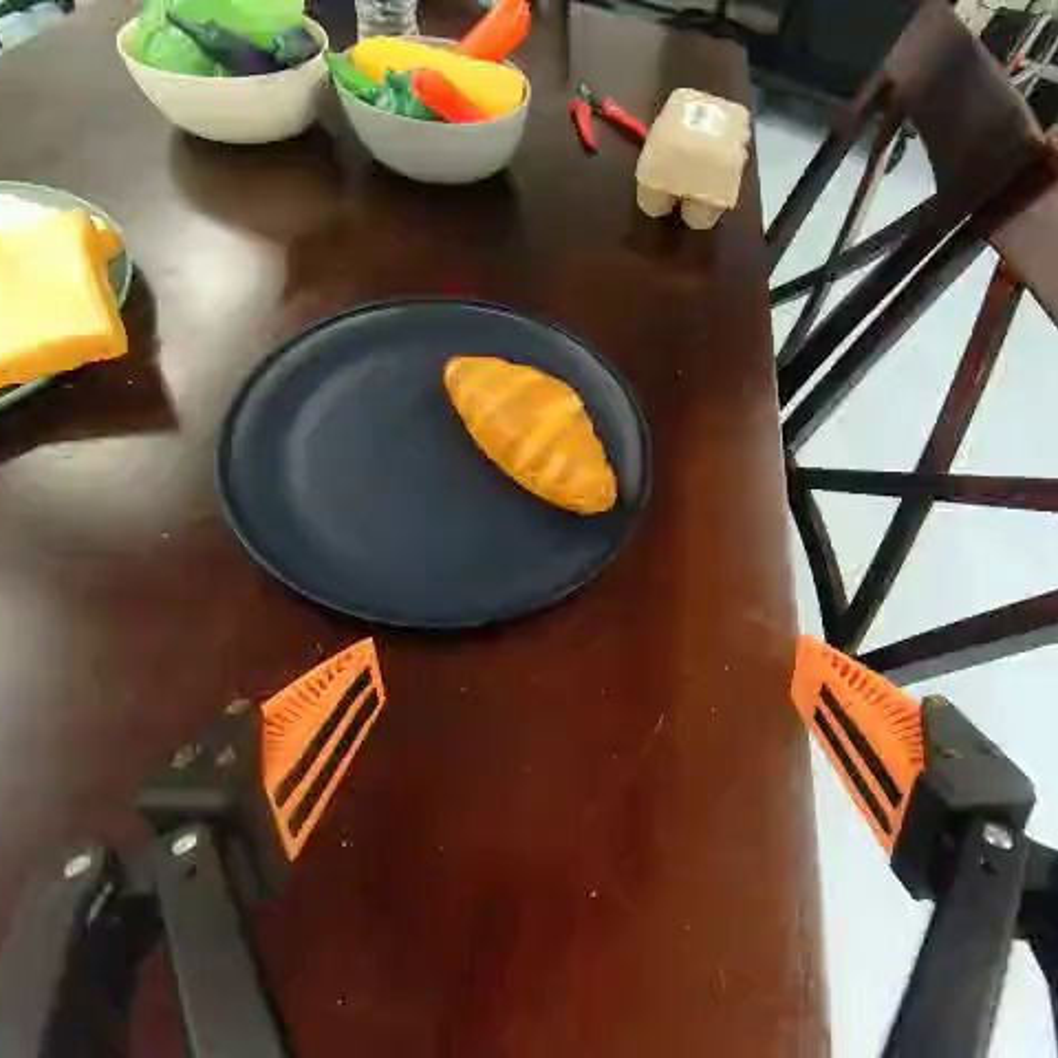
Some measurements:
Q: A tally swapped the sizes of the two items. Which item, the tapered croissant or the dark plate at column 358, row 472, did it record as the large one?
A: the tapered croissant
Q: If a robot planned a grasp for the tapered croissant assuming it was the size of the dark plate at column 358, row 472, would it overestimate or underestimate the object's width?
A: overestimate
